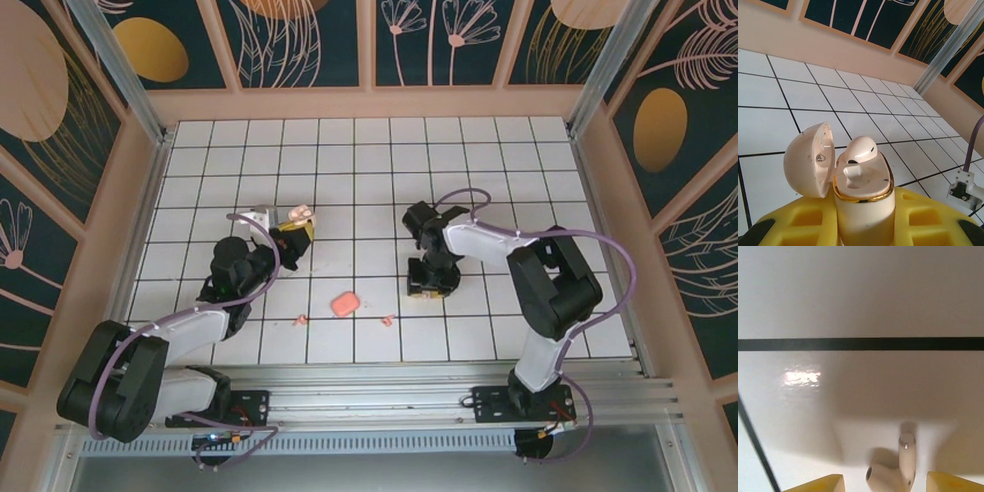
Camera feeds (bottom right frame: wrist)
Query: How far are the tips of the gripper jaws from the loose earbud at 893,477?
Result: 0.6 centimeters
